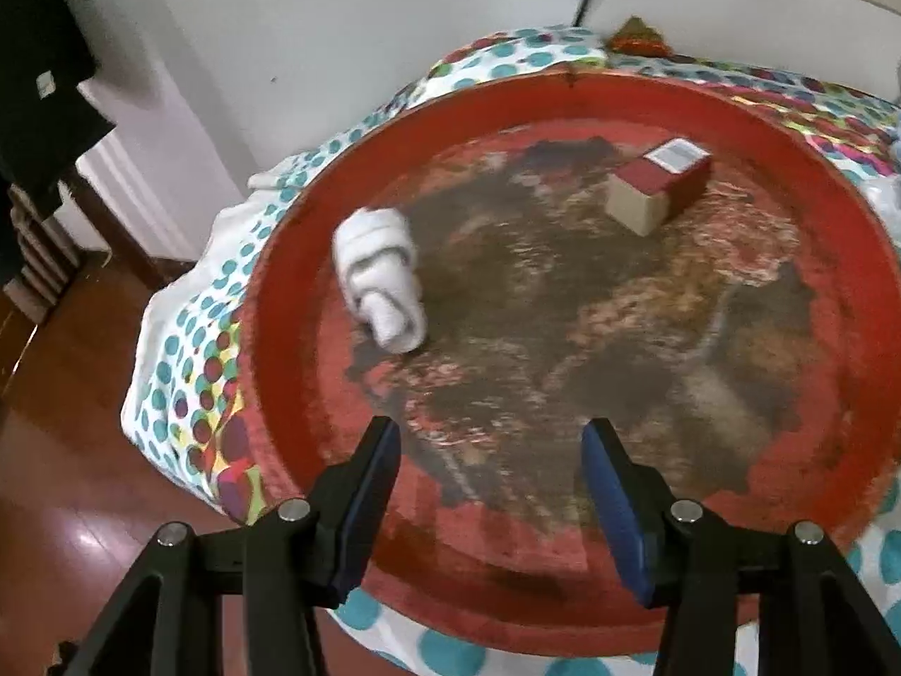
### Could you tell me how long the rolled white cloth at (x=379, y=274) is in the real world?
3 inches.

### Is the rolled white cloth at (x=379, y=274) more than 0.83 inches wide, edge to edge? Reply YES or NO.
YES.

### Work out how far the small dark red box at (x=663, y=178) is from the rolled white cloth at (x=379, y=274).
6 inches.

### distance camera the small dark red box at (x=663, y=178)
8 inches.

